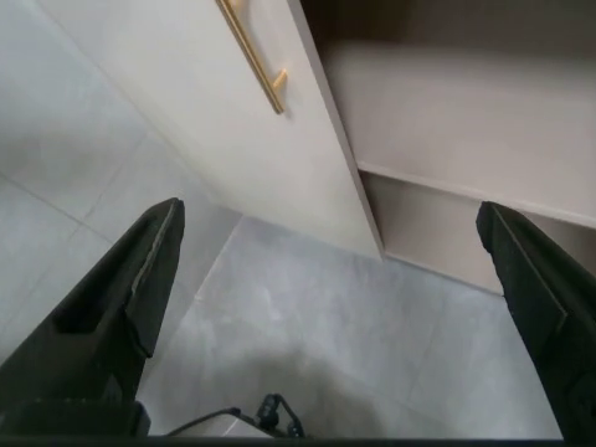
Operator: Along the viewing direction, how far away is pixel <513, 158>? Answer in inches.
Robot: around 19.1 in
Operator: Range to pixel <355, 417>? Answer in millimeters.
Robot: around 776 mm
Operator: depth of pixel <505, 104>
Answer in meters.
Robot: around 0.522 m
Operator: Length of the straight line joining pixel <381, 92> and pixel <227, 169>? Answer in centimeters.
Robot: around 30.0 cm
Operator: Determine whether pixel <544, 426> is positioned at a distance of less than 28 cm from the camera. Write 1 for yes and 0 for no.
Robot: 0
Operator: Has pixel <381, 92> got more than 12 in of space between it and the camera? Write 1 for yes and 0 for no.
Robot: 1
